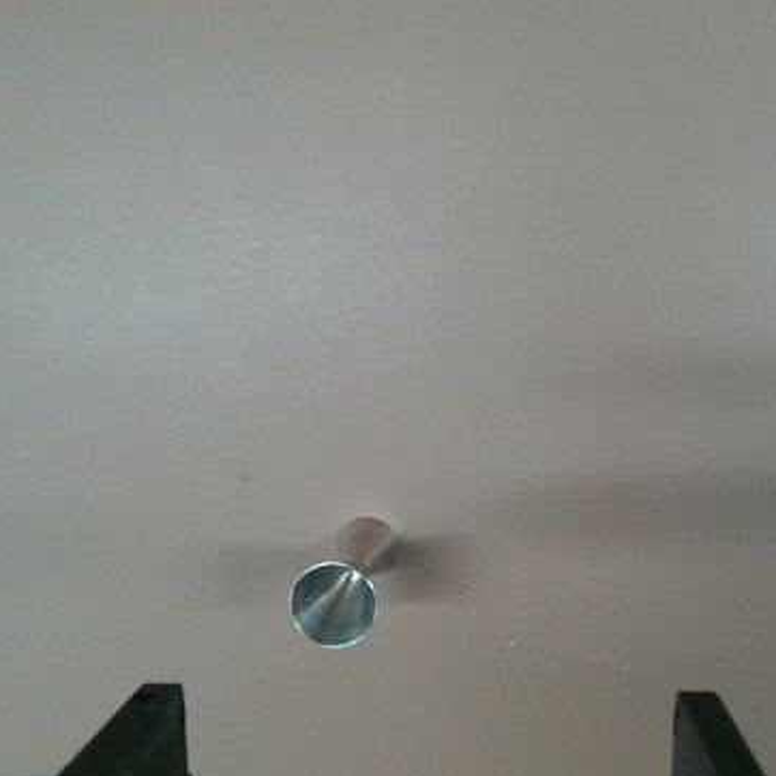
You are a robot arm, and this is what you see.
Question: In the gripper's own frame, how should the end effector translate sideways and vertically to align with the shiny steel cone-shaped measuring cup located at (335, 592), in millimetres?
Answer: Left: 77 mm; down: 69 mm.

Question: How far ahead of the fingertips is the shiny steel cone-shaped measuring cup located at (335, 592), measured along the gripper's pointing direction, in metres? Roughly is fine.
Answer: Approximately 0.32 m.

